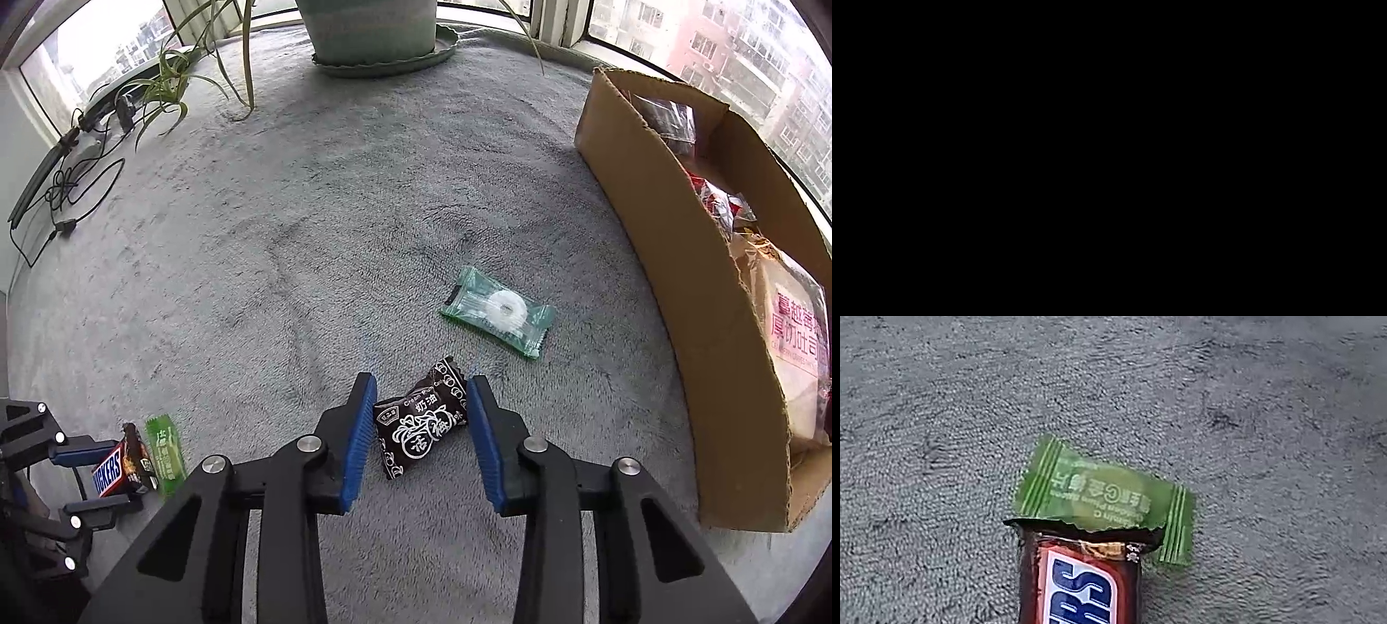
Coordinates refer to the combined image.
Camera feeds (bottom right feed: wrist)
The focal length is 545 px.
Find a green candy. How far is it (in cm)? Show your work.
Pixel: (1103, 497)
Opposite edges: (1023, 472), (1192, 530)
Span in pixels = √((1192 − 1023)² + (530 − 472)²) = 179 px
Physical span ≈ 4.8 cm
Depth = focal length × physical span / span in pixels = 545 × 4.8 / 179 = 14.6 cm
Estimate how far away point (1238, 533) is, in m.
0.15
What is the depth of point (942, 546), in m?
0.14
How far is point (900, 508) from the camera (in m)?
0.14
